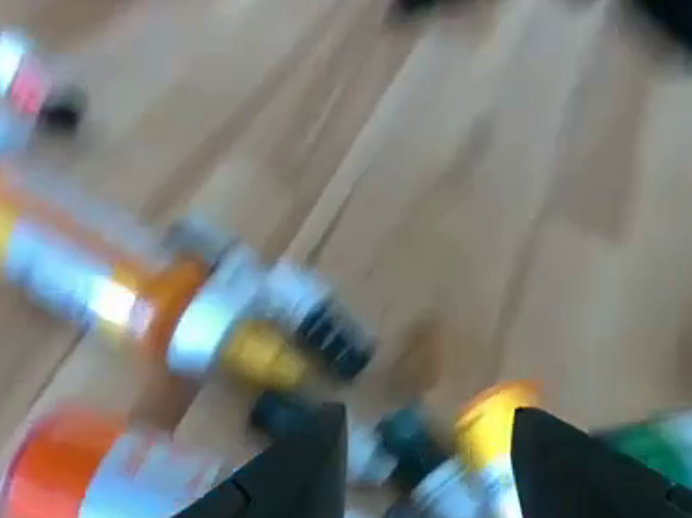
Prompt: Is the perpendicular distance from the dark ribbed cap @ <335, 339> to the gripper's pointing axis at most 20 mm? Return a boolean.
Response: False

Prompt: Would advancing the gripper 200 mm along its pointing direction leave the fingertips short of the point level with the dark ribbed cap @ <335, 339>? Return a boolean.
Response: False

